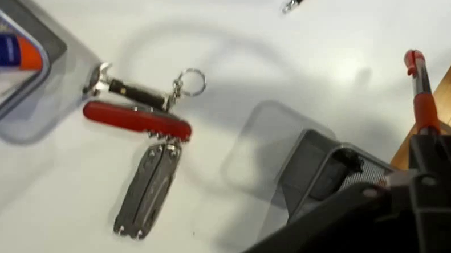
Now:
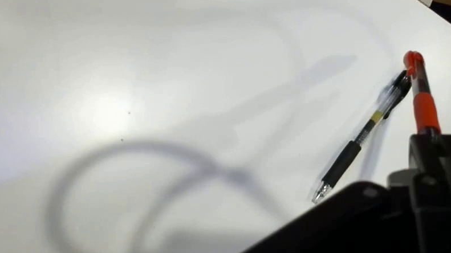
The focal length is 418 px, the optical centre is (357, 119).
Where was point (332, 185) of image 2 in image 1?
[299, 1]
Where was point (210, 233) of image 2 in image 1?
[206, 20]
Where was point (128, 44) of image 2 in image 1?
out of view
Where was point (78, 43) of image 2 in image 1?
out of view
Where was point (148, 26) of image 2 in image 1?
out of view
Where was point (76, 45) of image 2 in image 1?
out of view
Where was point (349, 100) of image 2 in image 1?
out of view
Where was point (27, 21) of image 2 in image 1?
out of view
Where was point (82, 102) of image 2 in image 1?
out of view
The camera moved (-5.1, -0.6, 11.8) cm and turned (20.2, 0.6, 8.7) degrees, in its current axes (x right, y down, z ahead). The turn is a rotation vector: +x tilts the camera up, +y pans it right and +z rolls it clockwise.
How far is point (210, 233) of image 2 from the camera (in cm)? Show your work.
In image 1: (206, 20)
Lens distortion: small
Without the rotation = (206, 20) rotated by (-20.2, -0.6, -8.7) degrees = (201, 193)
Parallax in y = 193 - 233 = -40 px
Pixels from centre = 193 - 119 = 74 px
Depth = (focal length * move down - pixels from centre * move ahead) / parallax = (418 * (-0.6) - 74 * 11.8) / (-40) = (-250.8 - 873.2) / (-40) = -1124 / (-40) = 28.1 cm
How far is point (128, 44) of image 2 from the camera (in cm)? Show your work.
In image 1: out of view, so can't triangulate
Estimated depth ~ 28.1 cm
